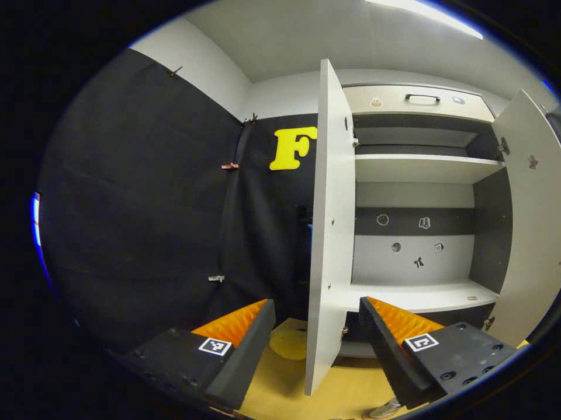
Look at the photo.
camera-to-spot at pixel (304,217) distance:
97.5cm
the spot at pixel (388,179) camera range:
59.9cm
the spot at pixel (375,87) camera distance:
42.1cm
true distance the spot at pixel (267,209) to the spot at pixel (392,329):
97.2cm
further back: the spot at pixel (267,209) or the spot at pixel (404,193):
The spot at pixel (267,209)
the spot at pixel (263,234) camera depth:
101.5cm
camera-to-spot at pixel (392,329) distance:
7.3cm
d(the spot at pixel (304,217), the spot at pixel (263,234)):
24.5cm
